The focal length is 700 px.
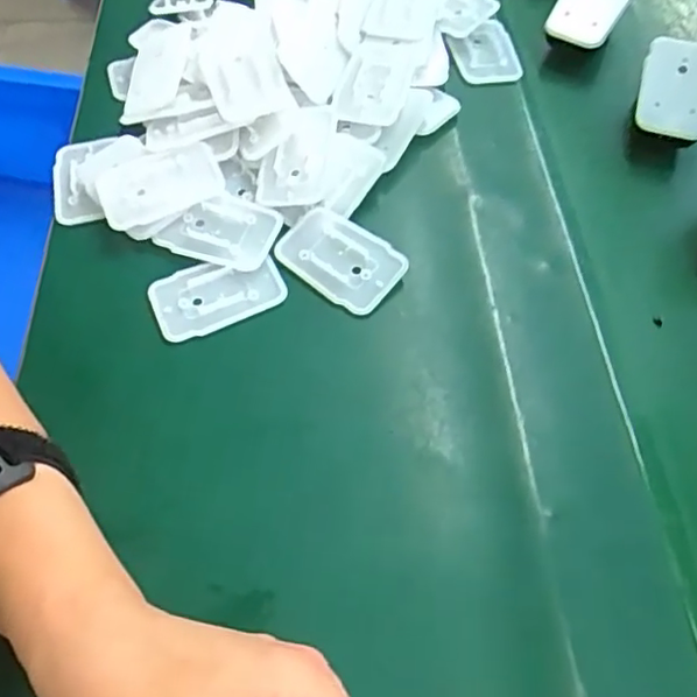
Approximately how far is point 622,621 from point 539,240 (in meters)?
0.194

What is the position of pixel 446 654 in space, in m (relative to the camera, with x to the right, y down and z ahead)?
(0.040, 0.125, 0.287)

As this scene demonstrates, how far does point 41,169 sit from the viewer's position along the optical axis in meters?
0.720

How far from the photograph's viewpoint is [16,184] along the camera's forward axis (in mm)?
740

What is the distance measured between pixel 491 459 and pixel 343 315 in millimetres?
108

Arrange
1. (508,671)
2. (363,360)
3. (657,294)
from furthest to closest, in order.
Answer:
(657,294)
(363,360)
(508,671)

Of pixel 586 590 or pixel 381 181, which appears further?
pixel 381 181

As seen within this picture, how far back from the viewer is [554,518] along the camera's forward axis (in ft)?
1.005

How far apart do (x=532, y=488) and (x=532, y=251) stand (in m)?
0.135

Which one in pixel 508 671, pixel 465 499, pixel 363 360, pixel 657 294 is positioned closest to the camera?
pixel 508 671

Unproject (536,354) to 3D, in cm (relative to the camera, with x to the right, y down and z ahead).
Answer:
(9.3, 0.3, 34.8)

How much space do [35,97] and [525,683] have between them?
2.094 ft

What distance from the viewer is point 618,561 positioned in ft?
0.978

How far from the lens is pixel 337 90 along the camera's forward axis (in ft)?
1.392

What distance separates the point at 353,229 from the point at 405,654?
0.712ft

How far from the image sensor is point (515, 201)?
40.9 cm

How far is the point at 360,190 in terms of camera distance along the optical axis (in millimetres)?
399

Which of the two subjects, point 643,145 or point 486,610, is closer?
point 486,610

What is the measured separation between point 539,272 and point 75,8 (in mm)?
1575

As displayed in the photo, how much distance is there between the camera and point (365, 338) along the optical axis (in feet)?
1.177

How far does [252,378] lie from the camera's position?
13.77 inches

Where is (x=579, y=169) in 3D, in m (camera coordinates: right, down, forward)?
(0.146, -0.113, 0.445)

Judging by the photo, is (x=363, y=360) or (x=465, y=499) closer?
(x=465, y=499)
